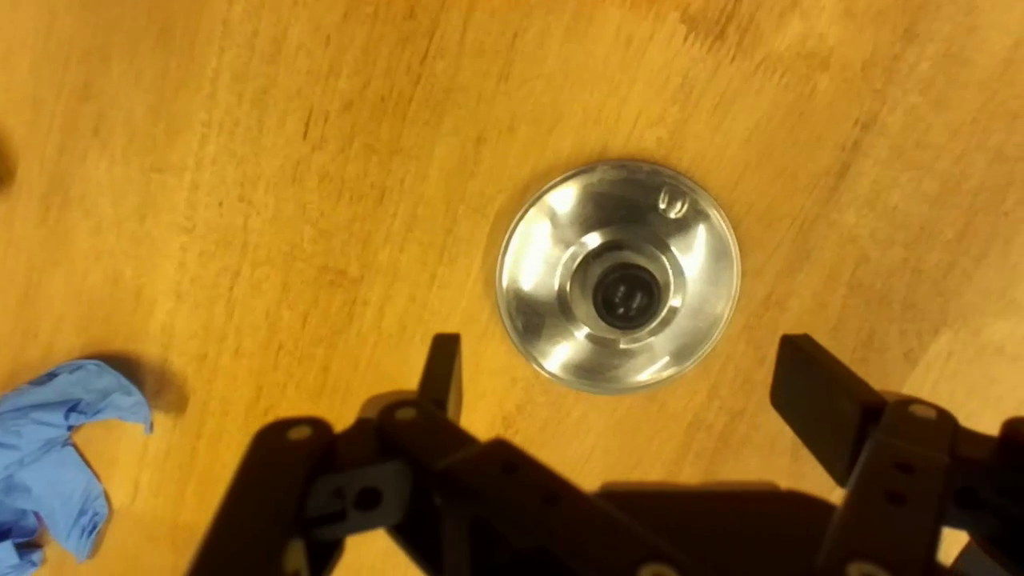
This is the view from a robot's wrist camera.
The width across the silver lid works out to ninety-four millimetres.
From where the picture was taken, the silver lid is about two hundred nine millimetres away.
